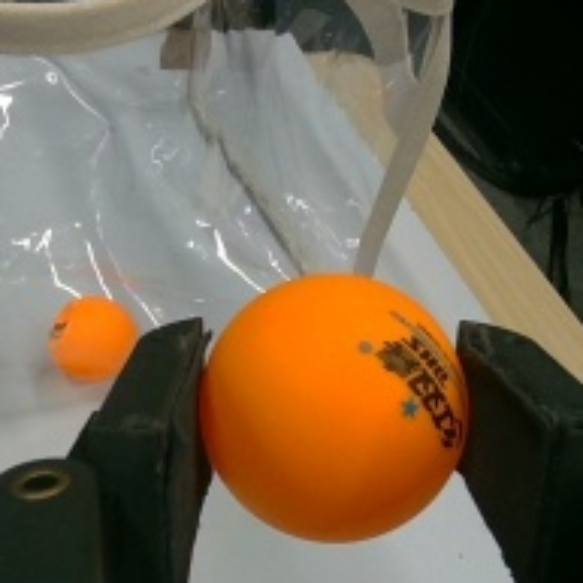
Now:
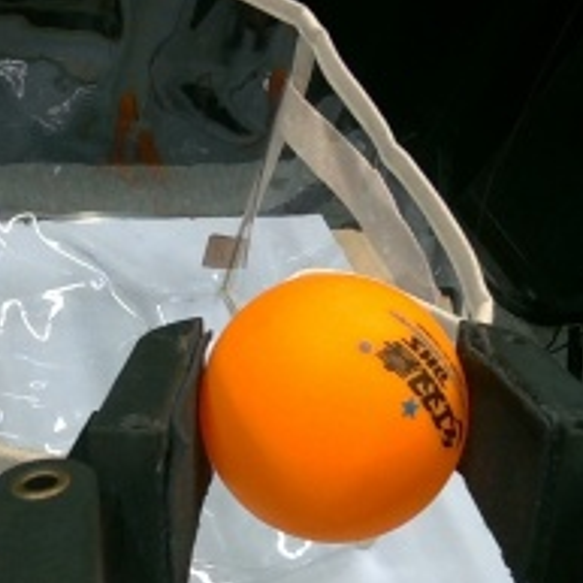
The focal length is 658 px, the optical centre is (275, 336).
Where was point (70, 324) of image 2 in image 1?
[28, 121]
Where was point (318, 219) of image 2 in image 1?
[288, 37]
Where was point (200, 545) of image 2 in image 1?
hidden
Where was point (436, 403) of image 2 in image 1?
on the gripper
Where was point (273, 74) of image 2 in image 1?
out of view
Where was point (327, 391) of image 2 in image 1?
moved
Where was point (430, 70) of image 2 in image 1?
out of view
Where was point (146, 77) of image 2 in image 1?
out of view
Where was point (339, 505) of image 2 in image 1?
moved
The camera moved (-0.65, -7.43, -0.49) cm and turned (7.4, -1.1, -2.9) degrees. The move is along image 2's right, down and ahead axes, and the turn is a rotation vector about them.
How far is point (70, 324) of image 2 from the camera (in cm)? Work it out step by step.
Same point in image 1: (28, 121)
Lens distortion: small
Corrected for the turn = (28, 121) rotated by (-7.4, 1.1, 2.9) degrees = (59, 202)
Shift in y = 202 − 324 = -122 px
Pixels from centre = 202 − 336 = -134 px
Depth = (focal length × move down − pixels from centre × move ahead) / shift = (658 × (-7.43) − (-134) × (-0.49)) / (-122) = (-4888.94 − 65.66) / (-122) = -4954.6 / (-122) = 40.6 cm
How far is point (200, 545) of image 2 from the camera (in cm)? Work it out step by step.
Same point in image 1: hidden, so can't triangulate
Estimated depth ≈ 34.9 cm
